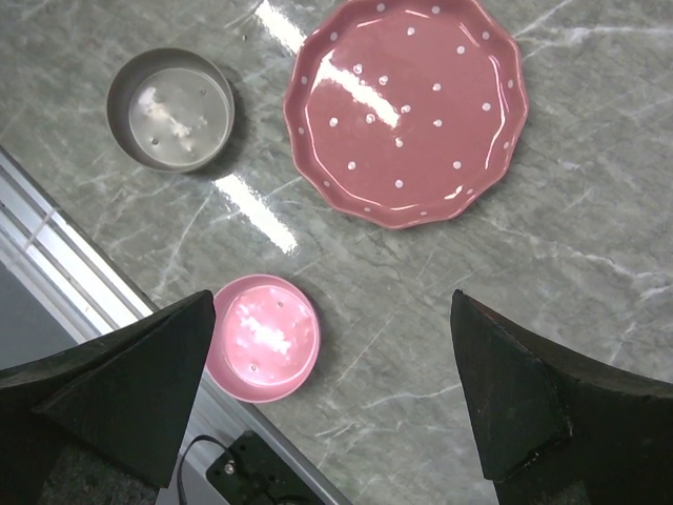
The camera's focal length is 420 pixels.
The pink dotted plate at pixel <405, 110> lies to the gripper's right.
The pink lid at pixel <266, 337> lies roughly 25.5 cm from the fingertips.
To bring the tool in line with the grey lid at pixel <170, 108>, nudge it left.
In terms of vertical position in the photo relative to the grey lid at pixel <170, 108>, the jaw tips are further down.
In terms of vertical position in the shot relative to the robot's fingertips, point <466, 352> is further down.
